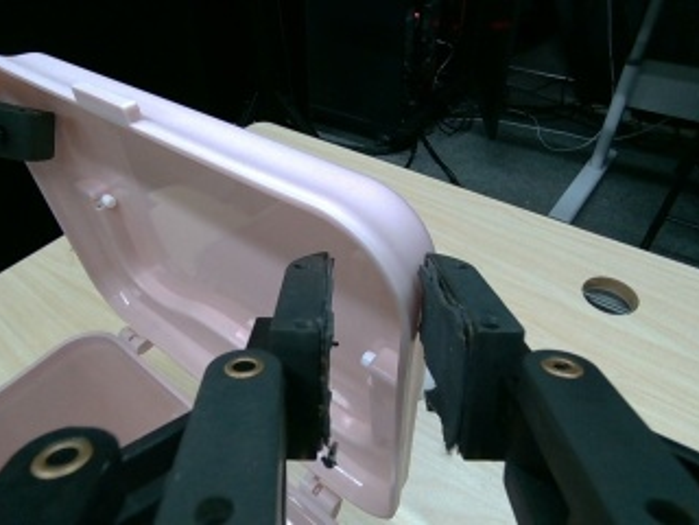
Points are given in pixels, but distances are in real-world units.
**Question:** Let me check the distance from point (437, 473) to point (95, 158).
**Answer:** approximately 30.0 centimeters

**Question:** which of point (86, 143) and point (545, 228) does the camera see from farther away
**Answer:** point (545, 228)

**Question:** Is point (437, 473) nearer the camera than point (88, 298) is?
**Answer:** yes

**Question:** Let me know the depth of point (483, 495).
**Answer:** approximately 33.2 centimeters

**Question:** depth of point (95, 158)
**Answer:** approximately 22.4 centimeters

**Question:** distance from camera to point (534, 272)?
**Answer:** approximately 48.7 centimeters

